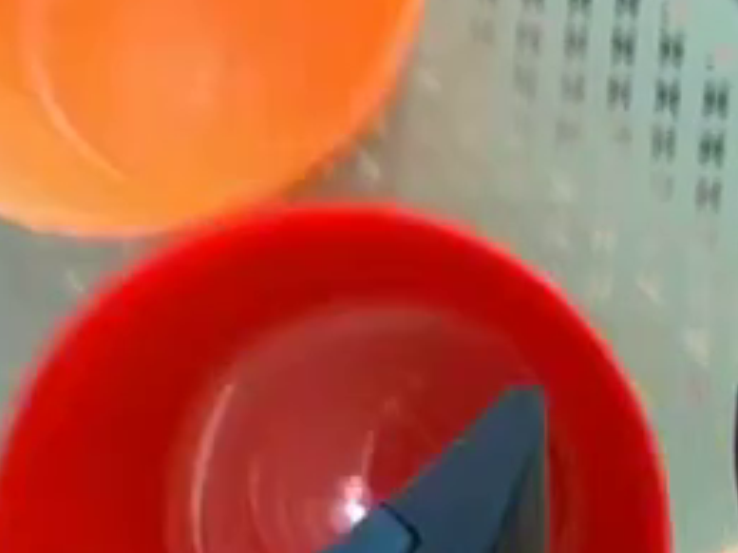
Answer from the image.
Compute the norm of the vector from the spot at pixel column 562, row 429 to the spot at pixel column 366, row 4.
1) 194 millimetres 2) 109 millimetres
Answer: 2
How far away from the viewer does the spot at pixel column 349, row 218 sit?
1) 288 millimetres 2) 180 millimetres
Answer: 2
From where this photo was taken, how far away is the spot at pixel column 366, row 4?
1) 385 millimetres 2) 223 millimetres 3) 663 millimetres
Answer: 2
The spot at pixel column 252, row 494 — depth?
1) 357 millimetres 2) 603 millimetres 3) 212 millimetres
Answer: 3
